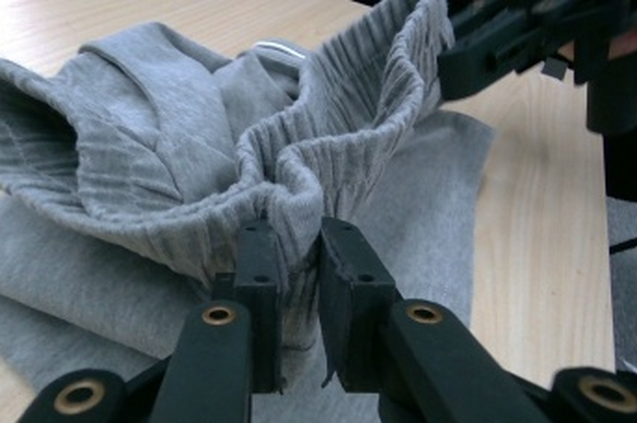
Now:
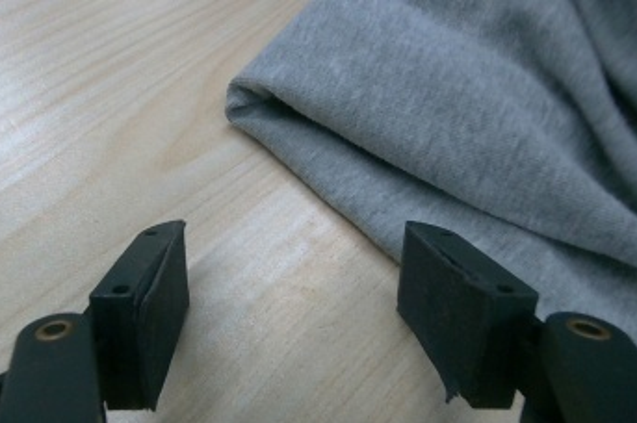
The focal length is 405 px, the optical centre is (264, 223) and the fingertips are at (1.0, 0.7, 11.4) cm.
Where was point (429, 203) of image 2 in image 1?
[94, 353]
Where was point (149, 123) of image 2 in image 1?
out of view
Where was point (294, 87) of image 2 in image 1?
out of view
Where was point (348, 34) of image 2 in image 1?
[24, 220]
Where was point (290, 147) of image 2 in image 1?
out of view
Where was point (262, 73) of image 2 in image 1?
out of view
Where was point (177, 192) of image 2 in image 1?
out of view
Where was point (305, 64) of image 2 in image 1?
out of view
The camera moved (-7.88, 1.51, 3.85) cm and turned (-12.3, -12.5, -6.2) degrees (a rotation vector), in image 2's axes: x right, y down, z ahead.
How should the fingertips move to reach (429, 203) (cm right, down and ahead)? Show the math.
Same point in image 1: (94, 353)
Lens distortion: small
With the camera's turn undone = (94, 353) rotated by (12.3, 12.5, 6.2) degrees = (188, 244)
Parallax in x = 188 − 429 = -241 px
Pixels from centre = 188 − 264 = -76 px
Depth = (focal length × move right − pixels from centre × move ahead) / parallax = (405 × (-7.88) − (-76) × 3.85) / (-241) = (-3191.4 − (-292.6)) / (-241) = -2898.8 / (-241) = 12.0 cm
Right of the camera = (x − centre x) × depth / focal length = (429 − 264) × 12.0 / 405 = 4.9 cm
Down from the camera = (y − centre y) × depth / focal length = (203 − 223) × 12.0 / 405 = -0.6 cm
From the fingertips = (right, down, depth) − fingertips = (4.9, -0.6, 12.0) − (1.0, 0.7, 11.4) = (3.9, -1.3, 0.6) cm
If I closed now, would that point be between the fingertips? maybe
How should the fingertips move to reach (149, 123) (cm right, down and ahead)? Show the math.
Same point in image 1: out of view, so can't triangulate
Depth ≈ 14.3 cm
Right of the camera = (x − centre x) × depth / focal length = (149 − 264) × 14.3 / 405 = -4.1 cm
Down from the camera = (y − centre y) × depth / focal length = (123 − 223) × 14.3 / 405 = -3.5 cm
From the fingertips = (right, down, depth) − fingertips = (-4.1, -3.5, 14.3) − (1.0, 0.7, 11.4) = (-5.1, -4.2, 2.9) cm
If I closed now, would that point be between the fingertips? no
